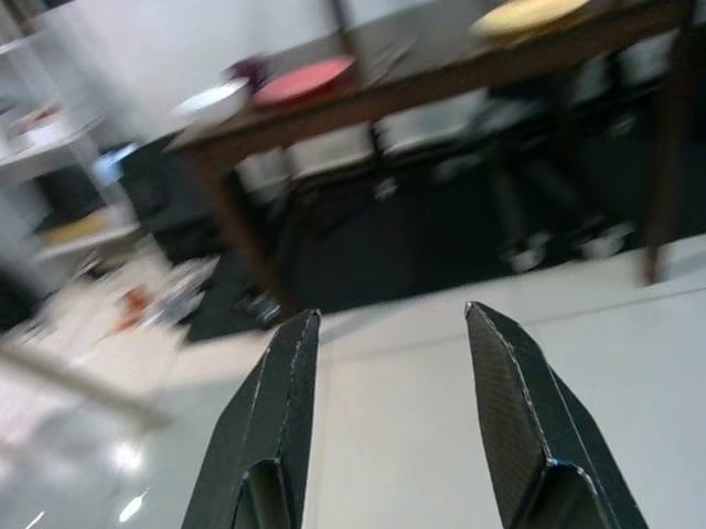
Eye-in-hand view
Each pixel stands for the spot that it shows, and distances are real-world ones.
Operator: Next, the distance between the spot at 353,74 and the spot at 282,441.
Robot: About 0.917 m.
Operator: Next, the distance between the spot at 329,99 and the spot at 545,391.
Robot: About 0.829 m.
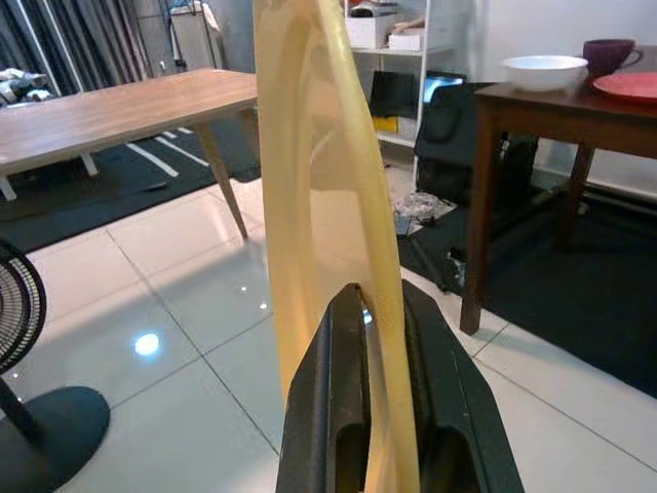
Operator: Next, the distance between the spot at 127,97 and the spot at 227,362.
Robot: About 0.758 m.
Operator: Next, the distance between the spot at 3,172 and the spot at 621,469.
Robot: About 1.254 m.
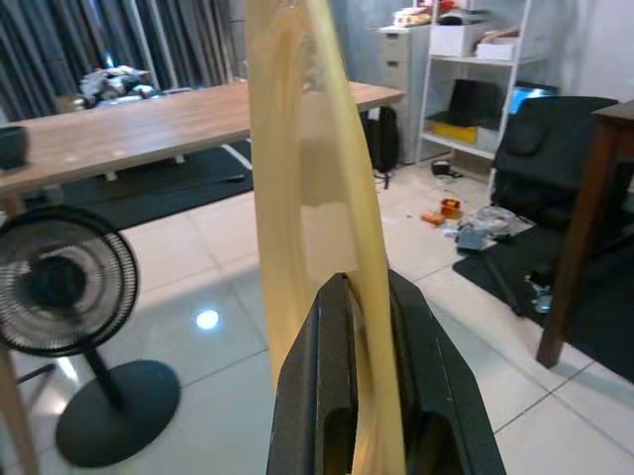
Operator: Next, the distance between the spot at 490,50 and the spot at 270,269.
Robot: About 1.859 m.
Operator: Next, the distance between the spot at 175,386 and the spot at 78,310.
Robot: About 0.370 m.
